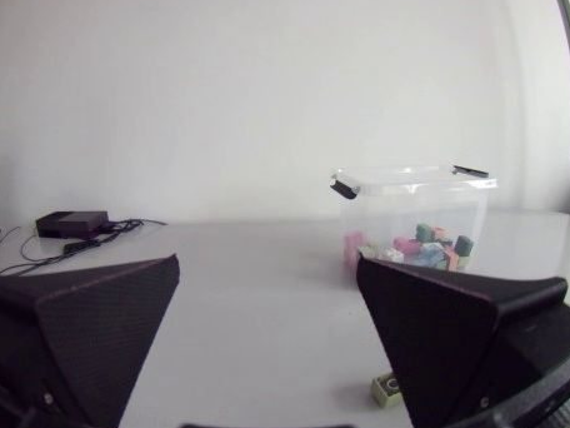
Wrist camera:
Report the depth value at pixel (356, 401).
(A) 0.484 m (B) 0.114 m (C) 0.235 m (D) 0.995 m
C
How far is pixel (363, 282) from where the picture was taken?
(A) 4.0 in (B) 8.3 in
A
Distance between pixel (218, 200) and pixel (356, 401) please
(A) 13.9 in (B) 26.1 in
B
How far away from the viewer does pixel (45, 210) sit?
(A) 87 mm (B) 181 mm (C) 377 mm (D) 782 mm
D
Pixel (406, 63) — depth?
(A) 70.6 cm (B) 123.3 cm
A
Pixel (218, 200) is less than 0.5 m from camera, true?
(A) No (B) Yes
A
